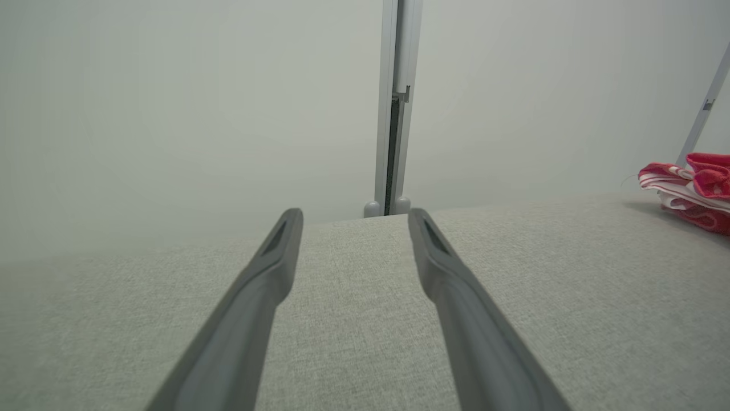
**Question:** the spot at <535, 182> or the spot at <396, 275> nearer to camera
**Answer:** The spot at <396, 275> is nearer.

**Question:** Depth reading at the vertical grey post at <393, 108>?
**Answer:** I'd estimate 24.4 inches.

**Question:** The vertical grey post at <393, 108> to the spot at <593, 249>, how far?
**Answer:** I'd say 17.9 inches.

**Question:** Please determine how far apart the spot at <396, 275> and the spot at <535, 182> are.
**Answer:** Straight line: 28.2 inches.

**Question:** For my depth test, please say which of the spot at <323, 266> and the spot at <243, 131> is the farther object.
**Answer:** The spot at <243, 131> is farther.

**Question:** Which is nearest the camera out of the spot at <127, 28> and the spot at <593, 249>?
**Answer:** The spot at <593, 249>, I think.

